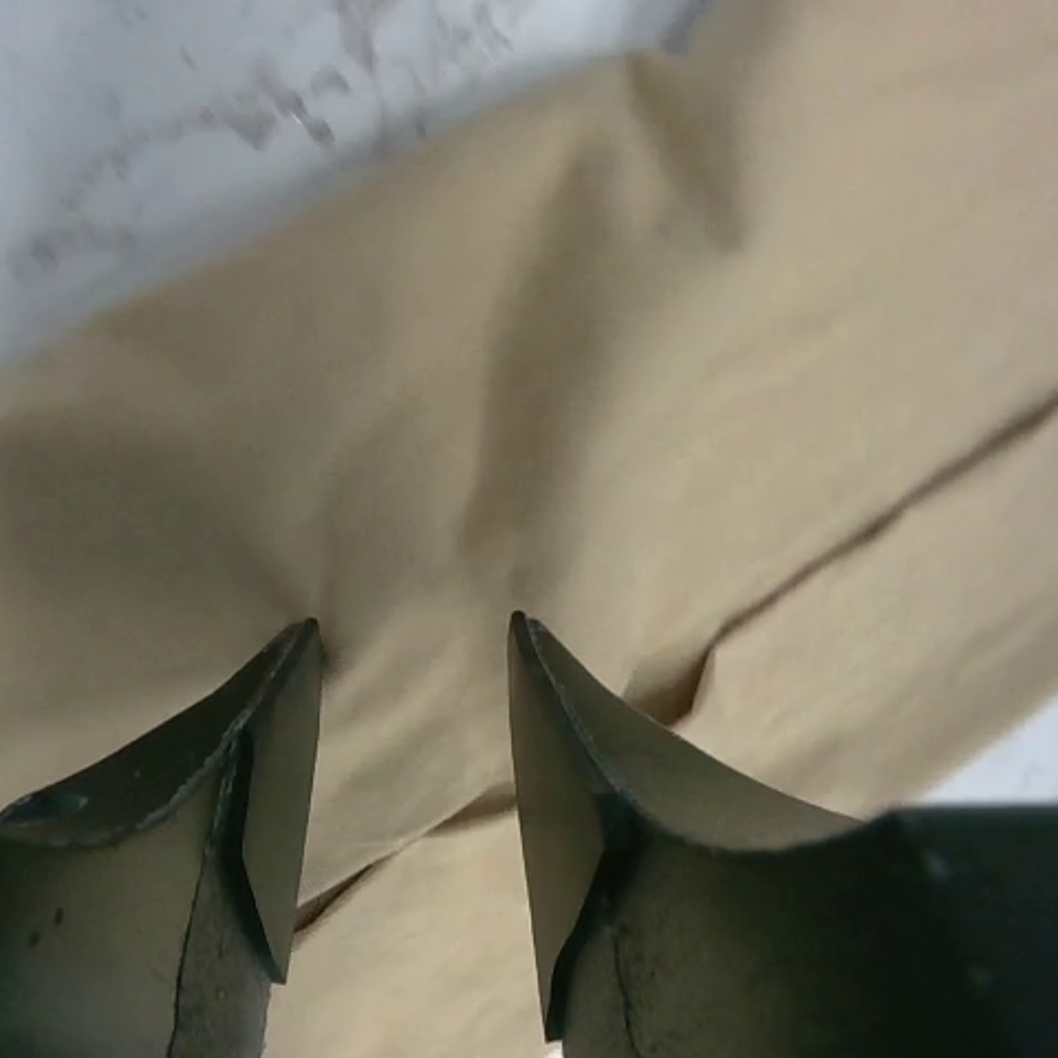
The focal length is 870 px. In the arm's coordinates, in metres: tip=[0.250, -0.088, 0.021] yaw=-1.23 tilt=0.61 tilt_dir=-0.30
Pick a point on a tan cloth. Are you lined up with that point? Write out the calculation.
Tan cloth: pixel (660, 364)
Going straight down, the gripper lands at: (393, 619)
Error right in the image ≈ 0.049 m
Error up in the image ≈ 0.043 m
Image right, in the arm's axes = (cos(yaw), sin(yaw)) = (cos(-1.23), sin(-1.23)) = (0.334, -0.942)
Image up, in the arm's axes = (-sin(yaw), cos(yaw)) = (0.942, 0.334)
Move = error right × image right + error up × image up = 0.049 × (0.334, -0.942) + 0.043 × (0.942, 0.334) = (0.057, -0.032) m
Target = tip + move = (0.250, -0.088) + (0.057, -0.032) = (0.307, -0.120) m
Distance to move = √(0.057² + (-0.032)²) = 0.065 m
Lined up (within 0.02 m)? 0.065 ≥ 0.02, so no
